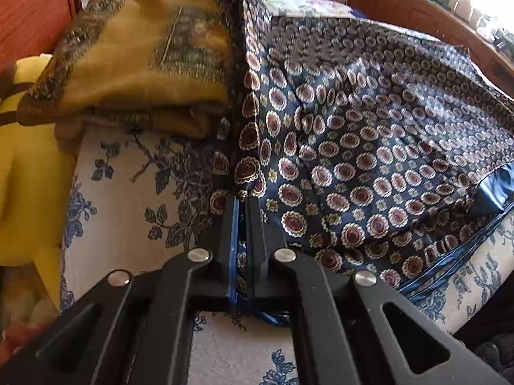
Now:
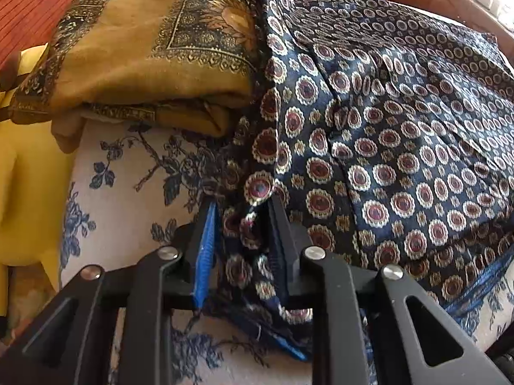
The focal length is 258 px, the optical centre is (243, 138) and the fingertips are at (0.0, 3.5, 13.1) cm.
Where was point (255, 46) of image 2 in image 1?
[232, 63]
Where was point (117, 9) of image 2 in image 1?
[116, 28]
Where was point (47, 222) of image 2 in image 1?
[42, 221]
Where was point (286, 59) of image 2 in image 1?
[259, 74]
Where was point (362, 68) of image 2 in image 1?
[327, 82]
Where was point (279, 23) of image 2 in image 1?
[254, 42]
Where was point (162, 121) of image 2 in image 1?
[154, 125]
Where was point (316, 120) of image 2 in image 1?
[289, 124]
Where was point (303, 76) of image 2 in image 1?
[273, 88]
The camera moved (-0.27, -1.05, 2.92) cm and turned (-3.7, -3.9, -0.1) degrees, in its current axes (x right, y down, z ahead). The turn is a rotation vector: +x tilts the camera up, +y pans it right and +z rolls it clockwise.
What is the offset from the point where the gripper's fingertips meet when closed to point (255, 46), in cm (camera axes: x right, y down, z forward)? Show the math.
In image 1: (232, 63)
Lens distortion: small
With the camera's turn undone = (232, 63) rotated by (3.7, 3.9, 0.1) degrees = (250, 45)
Shift in x = 250 - 255 = -5 px, too small to triangulate
Depth by eye: about 14.7 cm
Right of the camera: about 0.7 cm
Down from the camera: about -5.5 cm
Offset = (right, down, depth) - fingertips = (0.7, -5.5, 14.7) - (0.0, 3.5, 13.1) = (0.7, -9.0, 1.6) cm
Between the fingers? no
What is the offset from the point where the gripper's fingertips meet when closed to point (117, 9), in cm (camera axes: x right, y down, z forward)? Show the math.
In image 1: (116, 28)
Lens distortion: significant, but it mostly cancels in the depth
With the camera's turn undone = (116, 28) rotated by (3.7, 3.9, 0.1) degrees = (134, 11)
Shift in x = 134 - 117 = 17 px
Pixels from centre = 134 - 243 = -109 px
Depth = (focal length * move right - pixels from centre * move ahead) / shift = (258 * (-0.27) - (-109) * 2.92) / 17 = (-69.66 - (-318.28)) / 17 = 248.62 / 17 = 14.6 cm
Right of the camera: about -8.7 cm
Down from the camera: about -8.9 cm
Offset = (right, down, depth) - fingertips = (-8.7, -8.9, 14.6) - (0.0, 3.5, 13.1) = (-8.7, -12.4, 1.5) cm
Between the fingers? no
